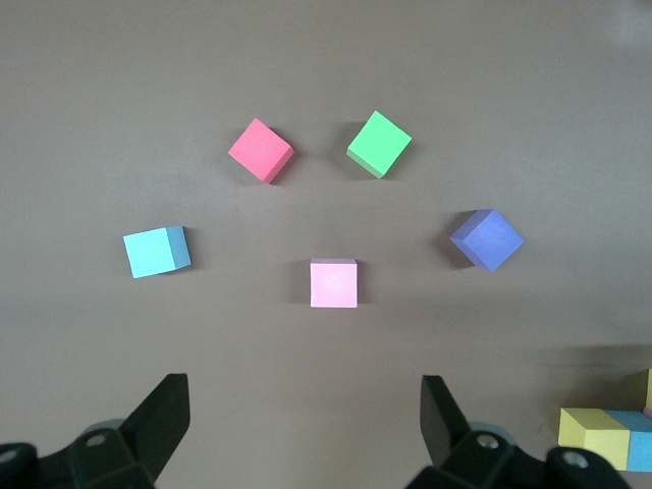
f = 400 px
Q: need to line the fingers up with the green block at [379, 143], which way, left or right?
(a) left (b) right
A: (b)
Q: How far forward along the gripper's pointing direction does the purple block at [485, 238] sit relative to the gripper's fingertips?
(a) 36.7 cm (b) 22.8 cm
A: (a)
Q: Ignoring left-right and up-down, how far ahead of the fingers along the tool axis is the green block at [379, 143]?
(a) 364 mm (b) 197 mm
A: (a)
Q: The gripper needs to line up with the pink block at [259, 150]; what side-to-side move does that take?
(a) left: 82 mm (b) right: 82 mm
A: (a)
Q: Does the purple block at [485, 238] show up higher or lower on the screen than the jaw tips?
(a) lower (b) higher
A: (b)
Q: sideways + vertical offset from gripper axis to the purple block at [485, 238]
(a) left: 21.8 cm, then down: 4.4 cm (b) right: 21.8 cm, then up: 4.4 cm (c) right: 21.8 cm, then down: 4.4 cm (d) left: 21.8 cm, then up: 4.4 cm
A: (b)
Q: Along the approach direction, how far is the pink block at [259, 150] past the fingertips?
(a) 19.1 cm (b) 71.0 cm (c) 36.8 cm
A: (c)
